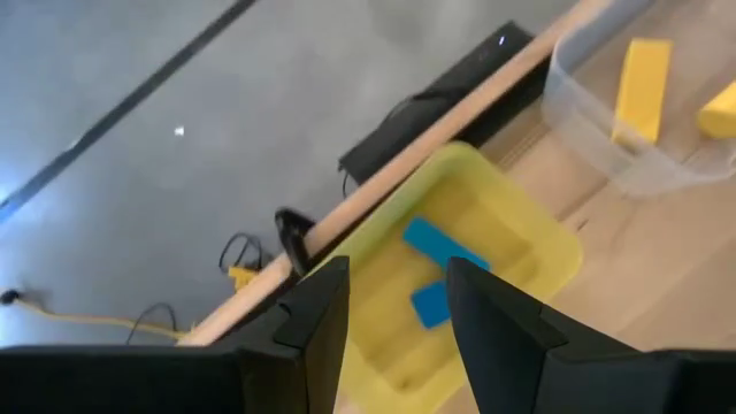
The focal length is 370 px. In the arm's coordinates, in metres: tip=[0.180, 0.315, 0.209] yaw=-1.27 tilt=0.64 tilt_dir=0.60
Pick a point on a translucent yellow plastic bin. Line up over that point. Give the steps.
Translucent yellow plastic bin: at (403, 374)
Where the gripper would land: (441, 297)
Gap right in the image: about -0.035 m
Gap up in the image: about -0.062 m
Image right, in the arm's axes = (cos(yaw), sin(yaw)) = (cos(-1.27), sin(-1.27)) = (0.296, -0.955)
Image up, in the arm's axes = (-sin(yaw), cos(yaw)) = (0.955, 0.296)
Move = gap right * image right + gap up * image up = -0.035 * (0.296, -0.955) + (-0.062) * (0.955, 0.296) = (-0.070, 0.015) m
Target = tip + move = (0.180, 0.315) + (-0.070, 0.015) = (0.110, 0.330) m
Distance to move = sqrt((-0.070)^2 + 0.015^2) = 0.072 m
Lined up to begin with (within 0.02 m)? 0.072 >= 0.02, so no
